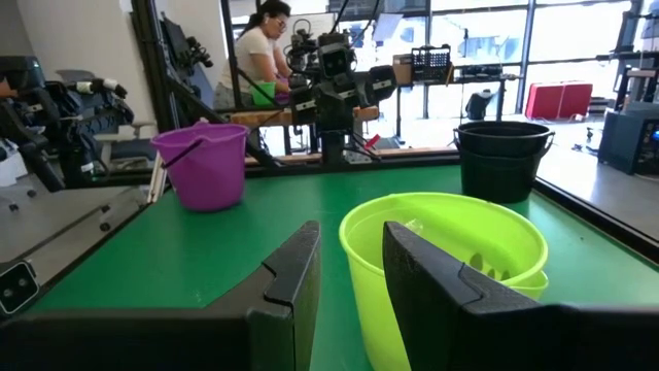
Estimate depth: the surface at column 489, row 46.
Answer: 415.1 cm
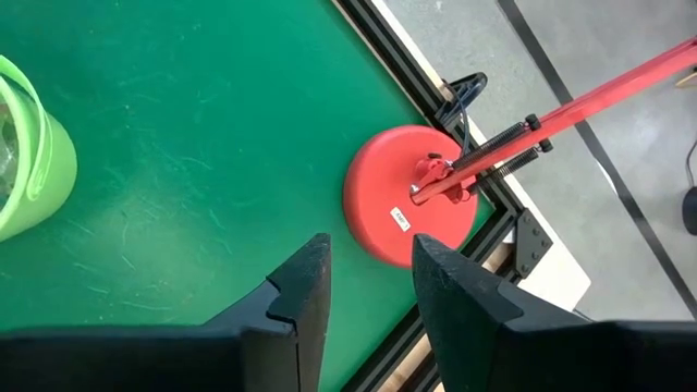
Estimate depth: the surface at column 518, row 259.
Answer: 40.9 cm
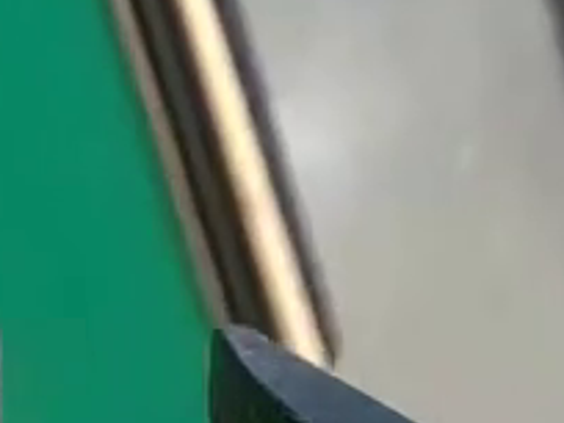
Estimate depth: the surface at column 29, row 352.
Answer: 40.7 cm
